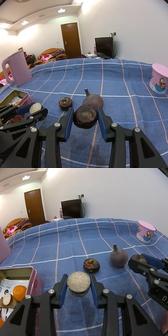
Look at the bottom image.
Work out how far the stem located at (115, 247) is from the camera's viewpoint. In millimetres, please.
180
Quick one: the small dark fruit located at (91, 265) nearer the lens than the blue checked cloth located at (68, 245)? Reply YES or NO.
YES
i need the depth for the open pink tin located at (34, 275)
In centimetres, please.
12.4
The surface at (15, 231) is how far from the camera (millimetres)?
1999
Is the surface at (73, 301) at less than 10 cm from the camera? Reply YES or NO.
NO
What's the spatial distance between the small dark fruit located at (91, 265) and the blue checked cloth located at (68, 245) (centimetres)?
13.7
